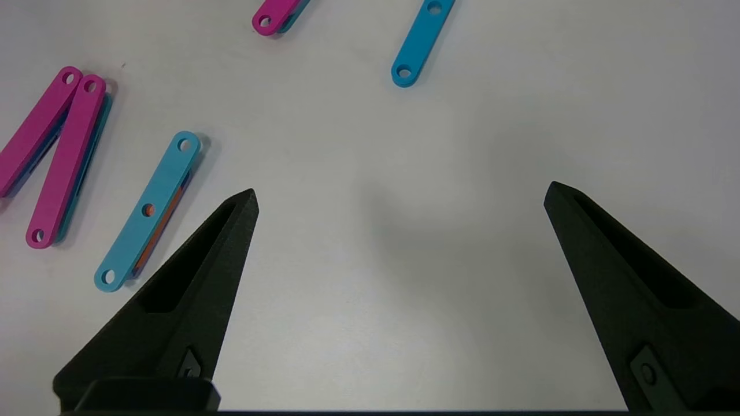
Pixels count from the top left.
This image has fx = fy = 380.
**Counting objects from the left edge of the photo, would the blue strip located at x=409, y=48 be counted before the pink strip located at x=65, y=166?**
No.

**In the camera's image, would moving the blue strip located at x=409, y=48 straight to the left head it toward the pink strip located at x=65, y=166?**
Yes.

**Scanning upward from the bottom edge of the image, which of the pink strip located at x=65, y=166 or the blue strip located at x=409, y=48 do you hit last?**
The blue strip.

